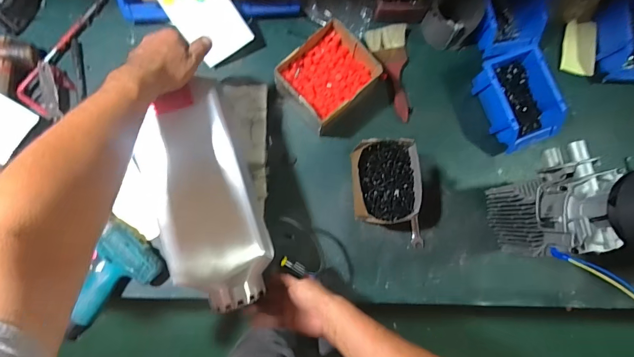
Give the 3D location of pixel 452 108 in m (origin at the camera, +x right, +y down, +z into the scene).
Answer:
(0.288, -0.149, 0.751)

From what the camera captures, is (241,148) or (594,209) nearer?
(594,209)

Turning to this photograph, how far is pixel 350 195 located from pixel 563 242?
1.139ft

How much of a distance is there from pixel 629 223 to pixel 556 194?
0.360 ft

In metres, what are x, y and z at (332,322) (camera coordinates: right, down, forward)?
(0.023, 0.205, 0.501)

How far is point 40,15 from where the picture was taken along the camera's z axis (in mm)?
704

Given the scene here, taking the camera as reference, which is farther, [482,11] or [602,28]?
[602,28]

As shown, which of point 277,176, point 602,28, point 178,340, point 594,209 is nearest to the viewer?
point 594,209

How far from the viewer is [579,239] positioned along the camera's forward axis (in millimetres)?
490

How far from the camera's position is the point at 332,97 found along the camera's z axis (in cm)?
65.3

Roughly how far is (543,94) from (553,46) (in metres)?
0.177

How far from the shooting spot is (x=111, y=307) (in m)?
1.333

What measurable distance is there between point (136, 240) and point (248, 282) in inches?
9.62

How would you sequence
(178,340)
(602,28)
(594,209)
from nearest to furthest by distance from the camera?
(594,209), (602,28), (178,340)

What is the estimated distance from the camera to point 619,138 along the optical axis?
0.764 metres

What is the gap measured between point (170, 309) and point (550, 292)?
127.8 cm

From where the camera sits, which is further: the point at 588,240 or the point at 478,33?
the point at 478,33

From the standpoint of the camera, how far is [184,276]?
1.589 feet

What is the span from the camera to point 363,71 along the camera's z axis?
0.667m

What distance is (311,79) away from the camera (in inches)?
25.98

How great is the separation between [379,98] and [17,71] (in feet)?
2.252

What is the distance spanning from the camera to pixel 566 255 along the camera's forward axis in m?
0.513

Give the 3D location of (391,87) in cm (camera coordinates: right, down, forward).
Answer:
(15.4, -18.7, 72.4)
